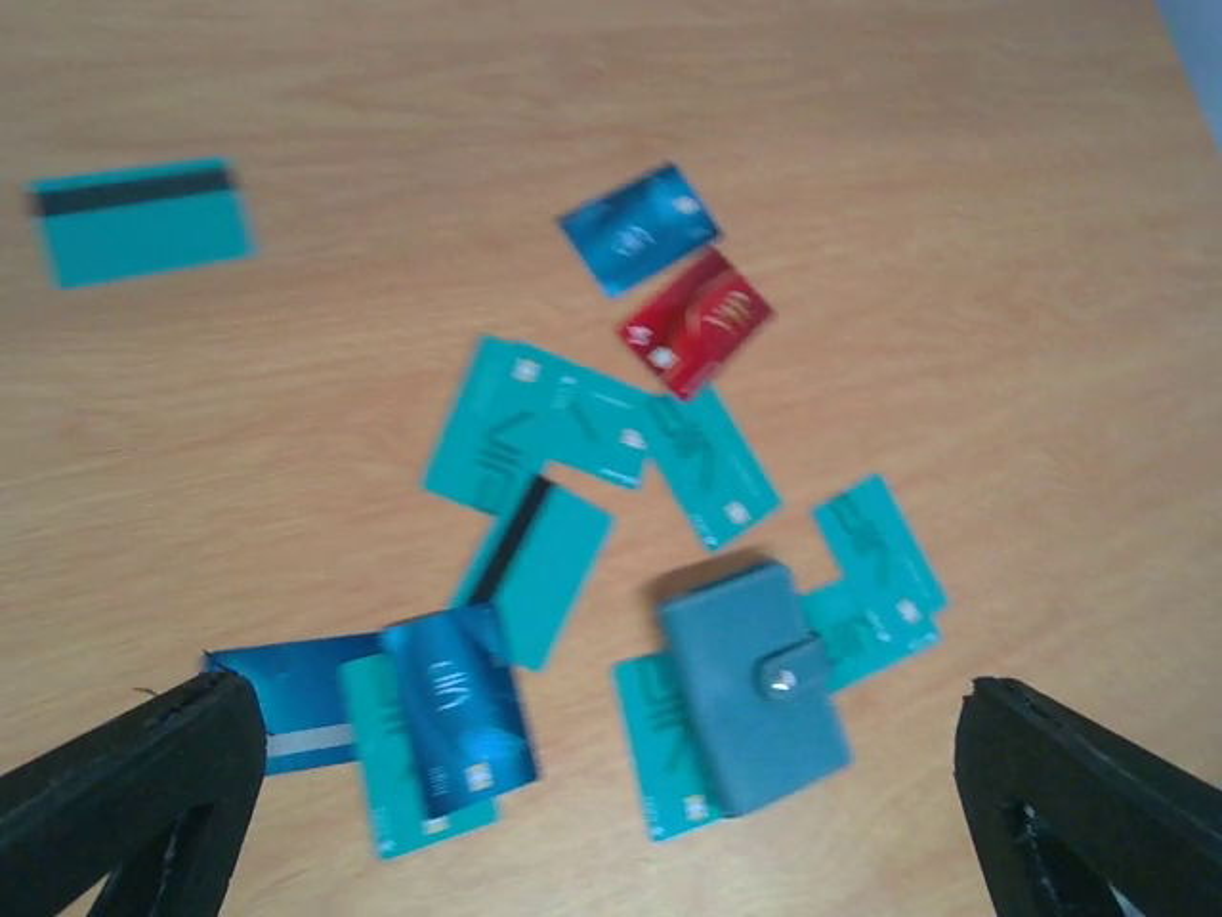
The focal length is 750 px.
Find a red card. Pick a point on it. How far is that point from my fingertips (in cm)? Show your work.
Where the fingertips would meet: at (610, 718), depth ≈ 9.5 cm
Red card: at (690, 329), depth ≈ 41.4 cm
Ahead = object depth - fingertip depth = 41.4 - 9.5 = 31.9 cm
Right of the fingertips ≈ 4.7 cm
Down from the fingertips ≈ -10.2 cm
Straight-line distance = √(ahead² + right² + down²) = √(31.9² + 4.7² + (-10.2)²) = 33.8 cm
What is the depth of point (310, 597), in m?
0.33
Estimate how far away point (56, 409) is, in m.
0.32
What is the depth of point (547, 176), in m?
0.41
